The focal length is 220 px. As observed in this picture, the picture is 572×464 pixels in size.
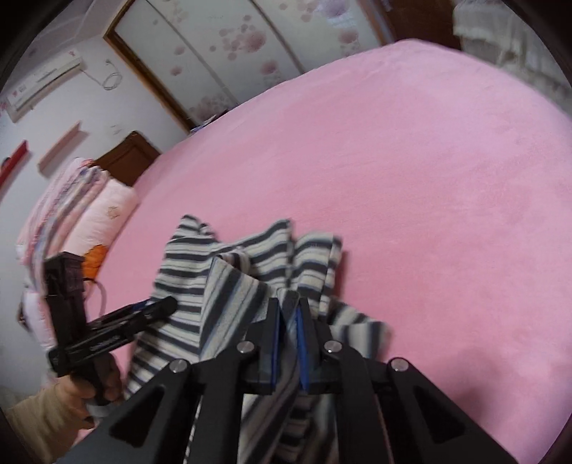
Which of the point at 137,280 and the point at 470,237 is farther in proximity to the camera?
the point at 137,280

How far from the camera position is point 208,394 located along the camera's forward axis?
0.052 m

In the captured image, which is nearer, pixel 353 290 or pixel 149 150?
pixel 353 290

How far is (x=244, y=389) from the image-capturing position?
6.4 cm

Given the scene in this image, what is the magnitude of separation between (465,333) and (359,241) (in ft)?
0.331

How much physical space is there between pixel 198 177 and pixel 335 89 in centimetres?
41.1

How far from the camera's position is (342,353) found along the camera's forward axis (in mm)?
73

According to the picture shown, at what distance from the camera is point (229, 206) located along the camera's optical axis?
30.5 centimetres

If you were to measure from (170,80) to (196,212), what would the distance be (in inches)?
82.66

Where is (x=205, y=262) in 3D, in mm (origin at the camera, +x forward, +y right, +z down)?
(205, -81, 15)

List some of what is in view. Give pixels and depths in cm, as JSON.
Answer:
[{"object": "striped garment", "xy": [229, 271], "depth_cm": 13.9}]

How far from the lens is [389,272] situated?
0.432 feet

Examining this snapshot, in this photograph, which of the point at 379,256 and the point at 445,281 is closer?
the point at 445,281

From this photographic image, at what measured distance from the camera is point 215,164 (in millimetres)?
498

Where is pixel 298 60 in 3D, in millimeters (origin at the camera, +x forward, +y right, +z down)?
(1209, 81, -1411)

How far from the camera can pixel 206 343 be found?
5.20 inches

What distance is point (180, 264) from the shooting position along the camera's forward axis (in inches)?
8.20

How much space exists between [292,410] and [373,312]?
3.02 inches
